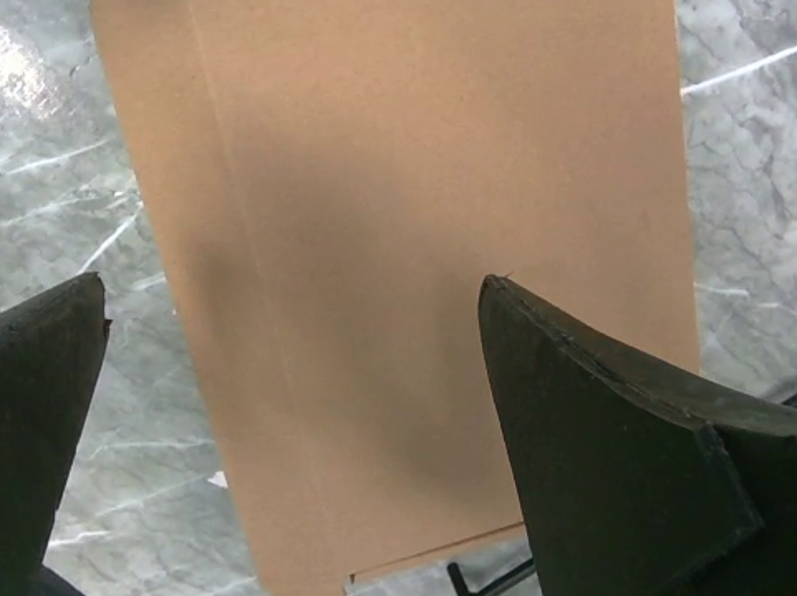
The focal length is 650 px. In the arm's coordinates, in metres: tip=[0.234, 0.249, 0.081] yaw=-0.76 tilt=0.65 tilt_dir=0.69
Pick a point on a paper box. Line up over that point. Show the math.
Paper box: pixel (434, 197)
Going straight down, the gripper lands at: (284, 243)
Error right in the picture ≈ 0.043 m
Error up in the picture ≈ 0.012 m
Picture right, in the arm's axes = (cos(yaw), sin(yaw)) = (cos(-0.76), sin(-0.76)) = (0.725, -0.689)
Picture up, in the arm's axes = (-sin(yaw), cos(yaw)) = (0.689, 0.725)
Move = error right * picture right + error up * picture up = 0.043 * (0.725, -0.689) + 0.012 * (0.689, 0.725) = (0.039, -0.021) m
New position = tip + move = (0.234, 0.249) + (0.039, -0.021) = (0.273, 0.228) m
Distance to move = sqrt(0.039^2 + (-0.021)^2) = 0.044 m
Already lined up (within 0.02 m)? 0.044 >= 0.02, so no
